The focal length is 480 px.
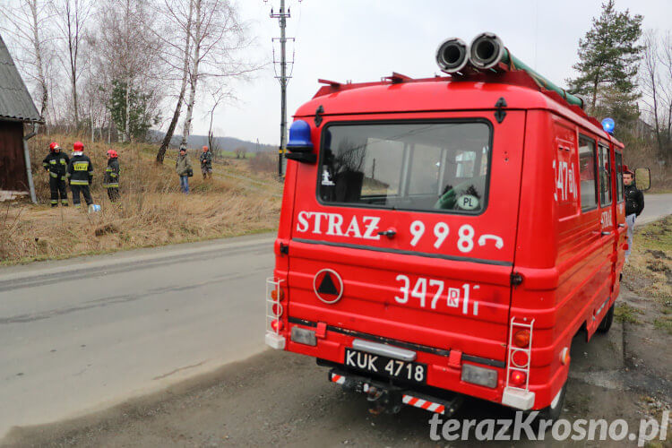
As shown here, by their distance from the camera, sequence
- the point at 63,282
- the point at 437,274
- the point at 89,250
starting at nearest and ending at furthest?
the point at 437,274, the point at 63,282, the point at 89,250

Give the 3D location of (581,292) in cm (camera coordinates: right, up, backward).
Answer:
(188, -52, -371)

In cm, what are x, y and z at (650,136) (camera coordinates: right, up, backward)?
(3522, 977, -5419)

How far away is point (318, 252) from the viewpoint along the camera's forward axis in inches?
140

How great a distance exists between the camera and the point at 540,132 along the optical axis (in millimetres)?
2877

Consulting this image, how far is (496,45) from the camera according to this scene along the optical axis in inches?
117

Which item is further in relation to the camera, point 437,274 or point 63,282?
point 63,282

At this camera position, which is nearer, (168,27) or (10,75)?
(10,75)

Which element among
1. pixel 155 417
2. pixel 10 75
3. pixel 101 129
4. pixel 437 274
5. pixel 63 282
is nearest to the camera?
pixel 437 274

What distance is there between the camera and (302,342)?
12.1ft

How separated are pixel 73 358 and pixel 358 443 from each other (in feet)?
10.1

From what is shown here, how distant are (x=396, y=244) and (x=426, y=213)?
29cm

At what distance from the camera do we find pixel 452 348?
3.08m

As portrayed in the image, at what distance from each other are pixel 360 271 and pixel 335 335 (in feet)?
1.74

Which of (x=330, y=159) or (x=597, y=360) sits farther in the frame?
(x=597, y=360)

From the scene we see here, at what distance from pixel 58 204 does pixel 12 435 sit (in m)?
12.8

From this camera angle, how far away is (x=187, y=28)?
22.6 meters

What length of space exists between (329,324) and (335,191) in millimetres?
987

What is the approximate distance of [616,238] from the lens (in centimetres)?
542

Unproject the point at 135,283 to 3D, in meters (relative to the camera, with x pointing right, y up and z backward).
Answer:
(-3.15, -0.94, -7.62)

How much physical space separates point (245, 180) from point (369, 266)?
78.4ft

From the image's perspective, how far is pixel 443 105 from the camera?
10.3ft

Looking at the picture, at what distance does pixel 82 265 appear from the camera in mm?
8773
